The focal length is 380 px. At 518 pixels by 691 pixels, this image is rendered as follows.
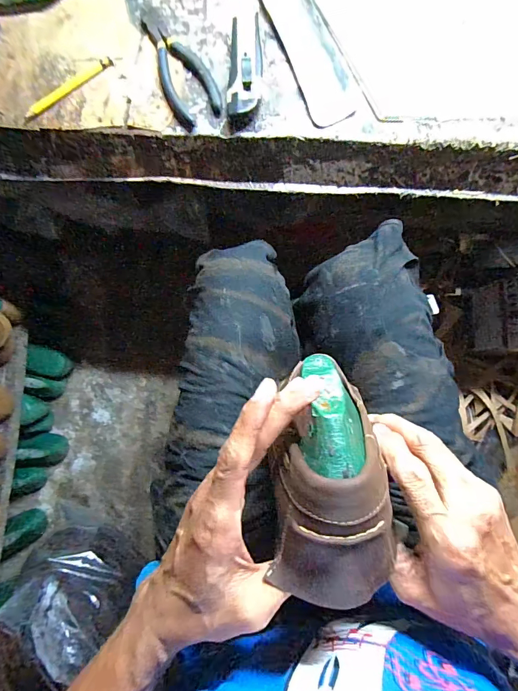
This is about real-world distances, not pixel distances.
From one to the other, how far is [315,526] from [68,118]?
0.487 m

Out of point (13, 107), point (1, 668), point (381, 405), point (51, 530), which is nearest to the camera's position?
point (381, 405)

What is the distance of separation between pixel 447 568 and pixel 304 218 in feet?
1.773

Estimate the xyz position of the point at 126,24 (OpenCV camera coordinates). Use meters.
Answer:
(-0.151, -0.367, 0.431)

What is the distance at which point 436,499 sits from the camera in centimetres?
25.1

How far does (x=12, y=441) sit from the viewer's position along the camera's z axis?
2.644 feet

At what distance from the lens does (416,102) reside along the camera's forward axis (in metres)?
0.407

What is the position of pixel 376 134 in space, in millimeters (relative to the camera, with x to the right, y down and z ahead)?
(127, -229, 409)

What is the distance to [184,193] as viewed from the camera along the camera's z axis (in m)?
0.569

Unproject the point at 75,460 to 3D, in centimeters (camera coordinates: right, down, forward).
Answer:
(-46.6, 29.1, 95.6)

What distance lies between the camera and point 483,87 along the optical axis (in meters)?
0.395

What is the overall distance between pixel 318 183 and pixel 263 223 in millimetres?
185

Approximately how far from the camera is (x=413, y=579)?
0.863ft

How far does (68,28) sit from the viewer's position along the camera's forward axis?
0.438 metres

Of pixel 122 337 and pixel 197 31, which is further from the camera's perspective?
pixel 122 337

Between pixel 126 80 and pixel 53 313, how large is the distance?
22.93 inches

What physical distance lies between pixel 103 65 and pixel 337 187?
0.302m

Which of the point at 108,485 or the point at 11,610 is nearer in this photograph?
the point at 11,610

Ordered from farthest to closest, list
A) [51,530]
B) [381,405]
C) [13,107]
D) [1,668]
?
[51,530] > [1,668] > [13,107] > [381,405]

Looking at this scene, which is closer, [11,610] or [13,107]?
[13,107]

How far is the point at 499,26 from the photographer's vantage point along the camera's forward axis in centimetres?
40.4

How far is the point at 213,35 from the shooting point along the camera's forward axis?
430mm

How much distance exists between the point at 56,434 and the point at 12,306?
359 millimetres
